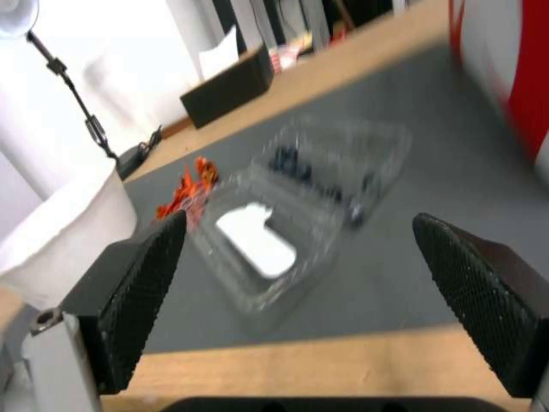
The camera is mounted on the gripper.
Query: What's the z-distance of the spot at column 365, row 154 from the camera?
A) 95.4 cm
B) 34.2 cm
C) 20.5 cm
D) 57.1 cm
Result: B
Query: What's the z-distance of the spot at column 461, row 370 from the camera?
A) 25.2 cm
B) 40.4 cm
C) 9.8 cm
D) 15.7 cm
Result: D
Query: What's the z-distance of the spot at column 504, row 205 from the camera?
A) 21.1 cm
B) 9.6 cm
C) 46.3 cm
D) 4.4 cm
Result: A
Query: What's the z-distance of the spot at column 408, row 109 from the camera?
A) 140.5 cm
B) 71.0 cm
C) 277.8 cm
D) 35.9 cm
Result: D
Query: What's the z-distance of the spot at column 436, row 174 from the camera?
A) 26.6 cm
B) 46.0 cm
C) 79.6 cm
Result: A
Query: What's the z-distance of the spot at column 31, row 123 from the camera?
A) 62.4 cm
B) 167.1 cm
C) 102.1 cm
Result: C
